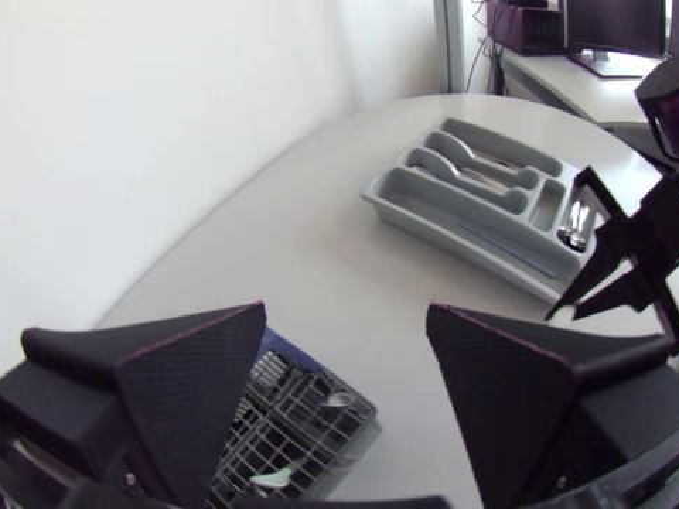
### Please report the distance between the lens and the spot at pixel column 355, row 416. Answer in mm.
238mm

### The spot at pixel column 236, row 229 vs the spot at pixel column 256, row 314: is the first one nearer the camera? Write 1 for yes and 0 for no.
0

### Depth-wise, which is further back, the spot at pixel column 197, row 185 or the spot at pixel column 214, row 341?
The spot at pixel column 197, row 185

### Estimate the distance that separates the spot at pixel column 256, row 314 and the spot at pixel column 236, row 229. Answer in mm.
509mm

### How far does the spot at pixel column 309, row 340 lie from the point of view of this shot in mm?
417mm

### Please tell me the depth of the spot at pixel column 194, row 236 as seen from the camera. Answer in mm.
601mm

